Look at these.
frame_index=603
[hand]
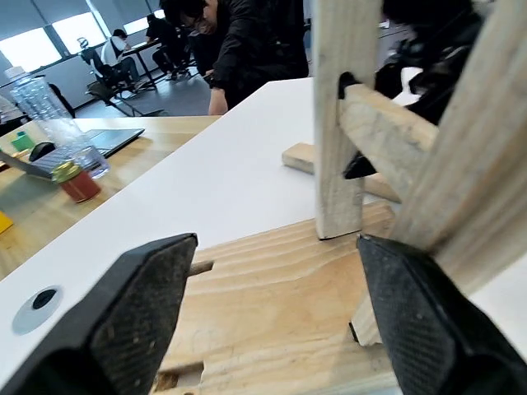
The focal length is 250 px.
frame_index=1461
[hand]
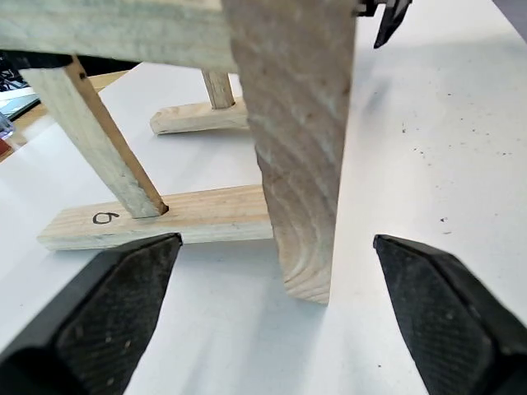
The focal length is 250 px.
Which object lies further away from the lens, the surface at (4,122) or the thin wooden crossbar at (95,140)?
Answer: The surface at (4,122).
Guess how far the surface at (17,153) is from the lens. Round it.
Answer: 14 in.
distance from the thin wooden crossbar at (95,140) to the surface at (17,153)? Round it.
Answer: 14 in.
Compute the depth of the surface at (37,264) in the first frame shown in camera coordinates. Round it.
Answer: 13 in.
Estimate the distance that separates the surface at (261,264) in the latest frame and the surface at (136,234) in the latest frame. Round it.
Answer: 4 in.
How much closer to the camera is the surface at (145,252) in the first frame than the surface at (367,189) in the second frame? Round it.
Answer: 5 in.
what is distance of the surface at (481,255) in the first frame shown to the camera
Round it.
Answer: 3 in.
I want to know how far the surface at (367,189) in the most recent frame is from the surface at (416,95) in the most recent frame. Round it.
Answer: 6 in.
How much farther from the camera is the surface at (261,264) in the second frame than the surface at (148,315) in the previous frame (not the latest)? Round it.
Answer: 4 in.
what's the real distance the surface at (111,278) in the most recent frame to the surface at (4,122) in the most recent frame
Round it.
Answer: 25 in.
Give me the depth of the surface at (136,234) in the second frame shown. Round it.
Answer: 7 in.
